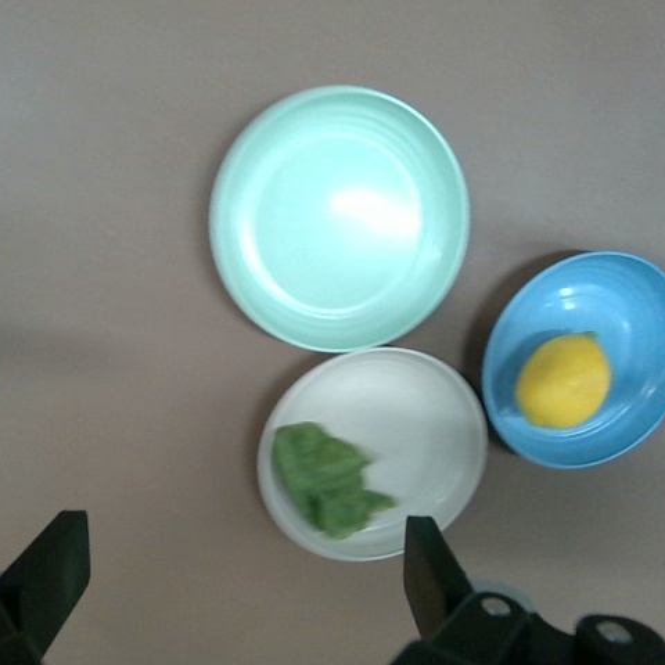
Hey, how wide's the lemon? Best guess: 7.7 cm.
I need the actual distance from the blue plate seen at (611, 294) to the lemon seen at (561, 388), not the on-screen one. About 10.2 cm, straight-line.
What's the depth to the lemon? I'd say 43.0 cm.
